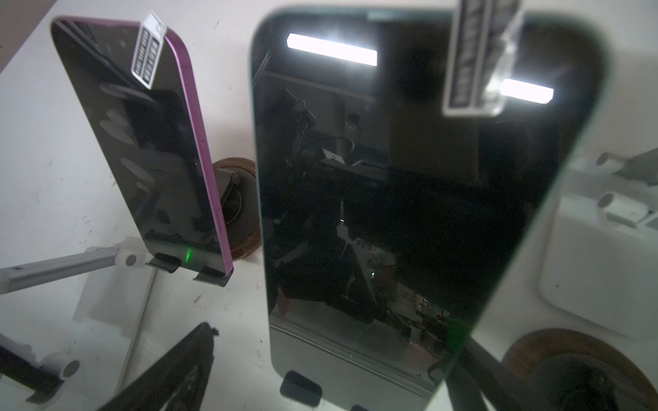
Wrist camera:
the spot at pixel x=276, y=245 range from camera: 8 cm
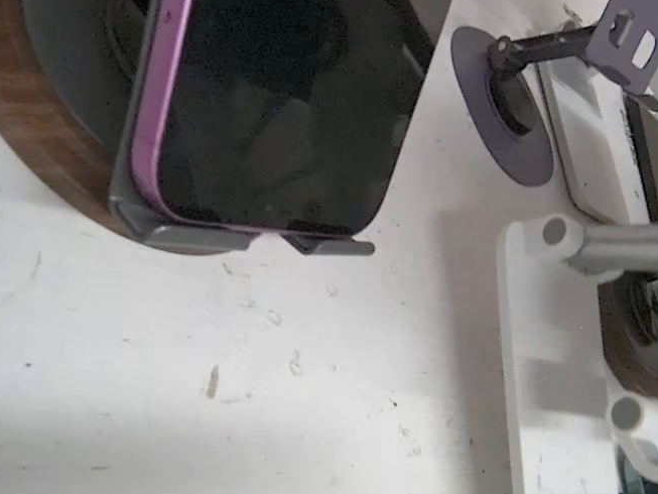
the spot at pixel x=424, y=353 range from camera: 23 cm
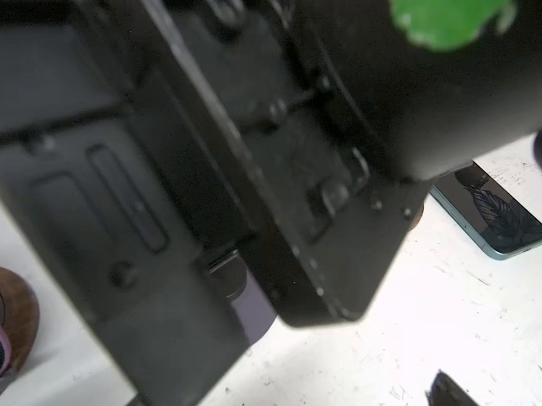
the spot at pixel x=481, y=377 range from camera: 17 cm
